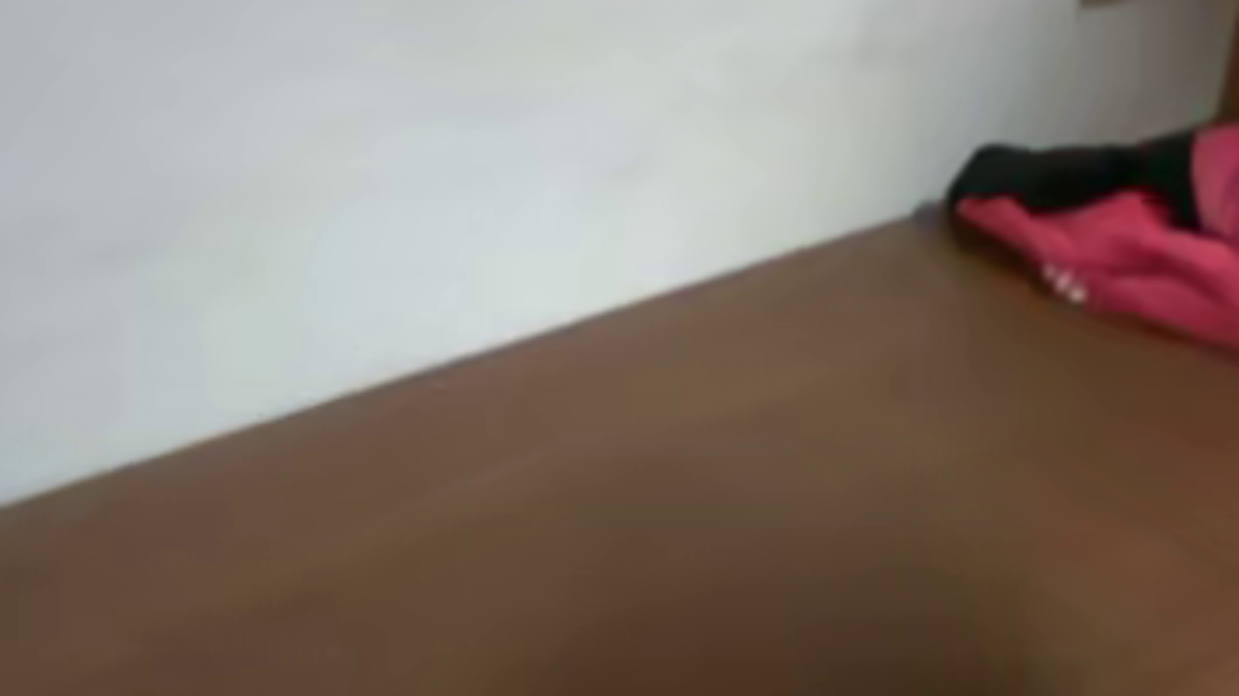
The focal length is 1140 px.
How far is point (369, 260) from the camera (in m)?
0.638
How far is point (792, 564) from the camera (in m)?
0.509
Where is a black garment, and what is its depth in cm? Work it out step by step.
Position in the image: (1065, 176)
Edge pixels: (970, 164), (1190, 183)
Apparent size = √((1190 - 970)² + (183 - 164)²) = 221 px
Actual size ≈ 15.3 cm
Distance from the camera = focal length × actual size / apparent size = 1140 × 15.3 / 221 = 78.9 cm
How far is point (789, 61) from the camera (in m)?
0.732
